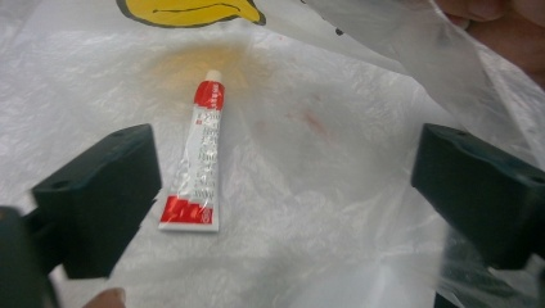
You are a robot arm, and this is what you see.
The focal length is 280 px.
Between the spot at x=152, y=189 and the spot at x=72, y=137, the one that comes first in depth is the spot at x=152, y=189.
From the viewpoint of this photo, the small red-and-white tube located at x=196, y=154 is 183 mm away.
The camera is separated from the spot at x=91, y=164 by 65 mm.
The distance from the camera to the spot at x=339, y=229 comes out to 174 mm.
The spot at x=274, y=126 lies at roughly 220 mm from the camera.
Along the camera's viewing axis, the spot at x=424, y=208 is 187 mm out.
